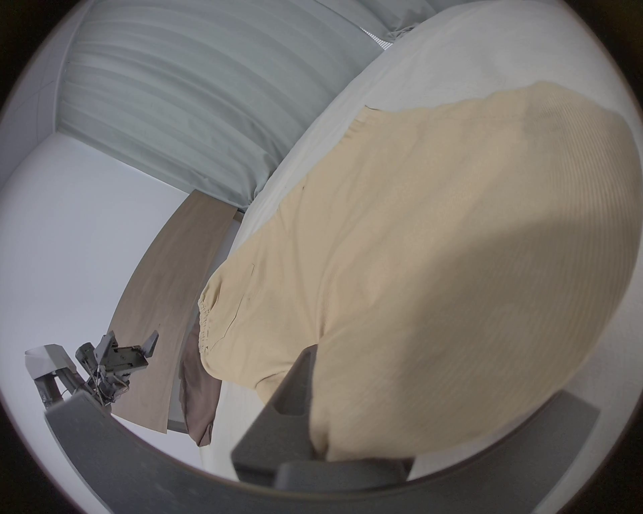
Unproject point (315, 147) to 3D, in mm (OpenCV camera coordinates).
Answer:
(-12, -275, 388)

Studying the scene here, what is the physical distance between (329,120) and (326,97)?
1.870 feet

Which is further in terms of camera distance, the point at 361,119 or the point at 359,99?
the point at 359,99

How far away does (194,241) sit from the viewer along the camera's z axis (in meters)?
0.958

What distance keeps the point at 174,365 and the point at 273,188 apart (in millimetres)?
933

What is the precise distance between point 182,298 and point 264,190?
0.742m

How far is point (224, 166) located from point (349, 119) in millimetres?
1100

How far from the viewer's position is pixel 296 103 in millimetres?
769

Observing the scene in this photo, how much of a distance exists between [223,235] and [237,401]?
1.129 m

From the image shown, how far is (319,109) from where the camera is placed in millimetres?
800

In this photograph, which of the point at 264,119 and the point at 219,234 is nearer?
the point at 264,119

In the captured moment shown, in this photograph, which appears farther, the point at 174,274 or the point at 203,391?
the point at 174,274

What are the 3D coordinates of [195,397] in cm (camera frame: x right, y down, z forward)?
(-29.6, 32.8, 28.2)

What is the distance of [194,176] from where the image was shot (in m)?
1.055

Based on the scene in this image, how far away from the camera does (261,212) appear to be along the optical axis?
1.907 ft

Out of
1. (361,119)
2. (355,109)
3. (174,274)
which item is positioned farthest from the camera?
(174,274)

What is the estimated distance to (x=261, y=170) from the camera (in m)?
1.072

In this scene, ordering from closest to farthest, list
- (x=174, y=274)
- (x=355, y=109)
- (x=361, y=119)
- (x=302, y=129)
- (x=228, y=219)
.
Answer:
(x=361, y=119), (x=355, y=109), (x=174, y=274), (x=302, y=129), (x=228, y=219)

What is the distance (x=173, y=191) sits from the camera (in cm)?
104.4

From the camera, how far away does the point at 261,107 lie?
770 mm

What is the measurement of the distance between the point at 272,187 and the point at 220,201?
822 mm

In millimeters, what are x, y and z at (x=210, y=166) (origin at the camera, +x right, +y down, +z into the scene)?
(-784, -653, 1020)

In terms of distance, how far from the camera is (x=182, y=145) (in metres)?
0.852
